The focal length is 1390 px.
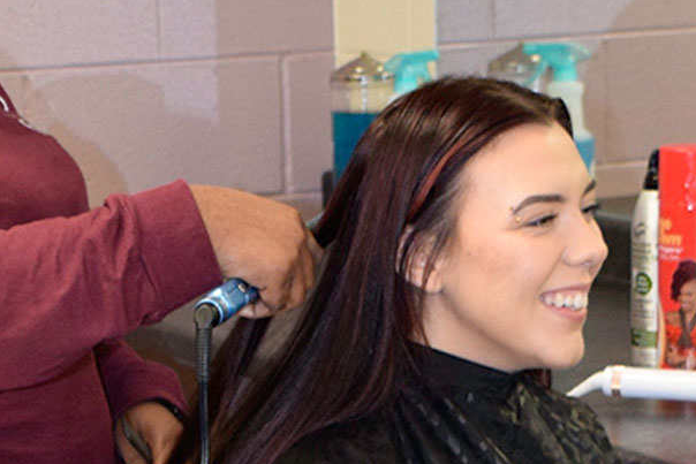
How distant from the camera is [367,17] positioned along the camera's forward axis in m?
2.74

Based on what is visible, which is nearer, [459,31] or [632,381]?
[632,381]

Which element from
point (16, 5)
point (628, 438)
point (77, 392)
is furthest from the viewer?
point (16, 5)

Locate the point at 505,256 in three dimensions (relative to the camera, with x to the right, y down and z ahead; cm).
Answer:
(15, 2, 137)

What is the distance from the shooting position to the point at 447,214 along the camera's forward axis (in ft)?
4.52

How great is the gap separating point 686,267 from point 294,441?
0.84 metres

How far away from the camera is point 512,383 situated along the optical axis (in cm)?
150

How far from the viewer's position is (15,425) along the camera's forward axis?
1271 mm

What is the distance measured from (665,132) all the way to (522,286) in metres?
1.38

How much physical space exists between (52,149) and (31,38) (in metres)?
1.21

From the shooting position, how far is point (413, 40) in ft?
8.92

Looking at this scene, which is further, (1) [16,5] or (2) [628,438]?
(1) [16,5]

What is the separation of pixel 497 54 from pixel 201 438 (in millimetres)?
1533

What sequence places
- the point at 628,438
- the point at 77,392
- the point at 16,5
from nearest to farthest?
1. the point at 77,392
2. the point at 628,438
3. the point at 16,5

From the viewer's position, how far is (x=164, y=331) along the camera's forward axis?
2.23 meters

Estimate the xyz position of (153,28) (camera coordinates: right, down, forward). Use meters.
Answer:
(-0.37, -0.39, 2.63)

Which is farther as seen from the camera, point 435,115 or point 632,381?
point 632,381

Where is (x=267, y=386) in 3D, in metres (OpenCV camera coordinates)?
(-0.08, 0.15, 1.36)

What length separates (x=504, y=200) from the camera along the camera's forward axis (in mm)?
1363

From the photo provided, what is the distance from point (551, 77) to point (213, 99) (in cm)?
65

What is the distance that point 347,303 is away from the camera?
1.38 meters

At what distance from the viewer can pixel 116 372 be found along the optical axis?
1519 millimetres

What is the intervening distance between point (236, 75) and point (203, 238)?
173 centimetres
